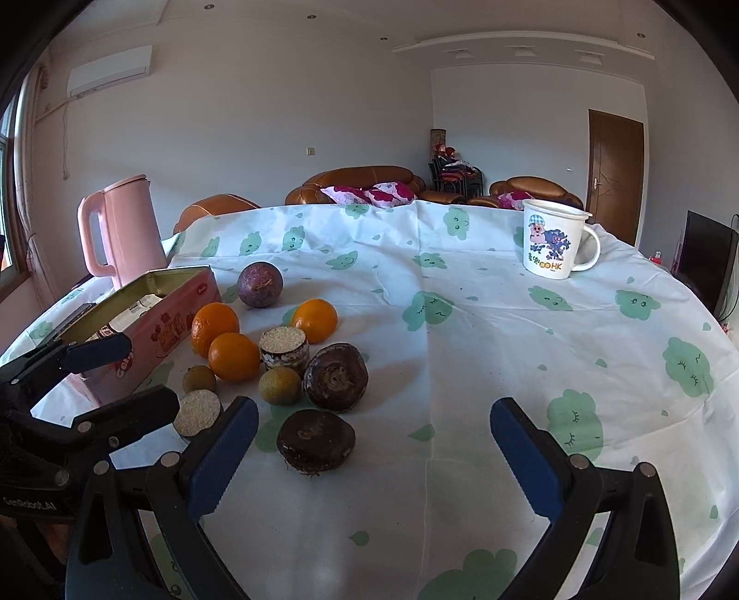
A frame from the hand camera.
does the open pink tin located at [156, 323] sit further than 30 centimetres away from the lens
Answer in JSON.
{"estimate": false}

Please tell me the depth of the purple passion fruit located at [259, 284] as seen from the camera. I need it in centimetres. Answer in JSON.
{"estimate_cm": 26.7}

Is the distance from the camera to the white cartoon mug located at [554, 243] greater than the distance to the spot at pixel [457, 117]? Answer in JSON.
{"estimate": false}

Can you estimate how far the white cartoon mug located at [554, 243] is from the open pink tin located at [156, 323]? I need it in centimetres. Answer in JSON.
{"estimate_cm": 45.7}

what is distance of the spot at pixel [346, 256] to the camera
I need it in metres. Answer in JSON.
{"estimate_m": 0.417}

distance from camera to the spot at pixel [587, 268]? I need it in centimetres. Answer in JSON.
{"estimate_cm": 30.8}

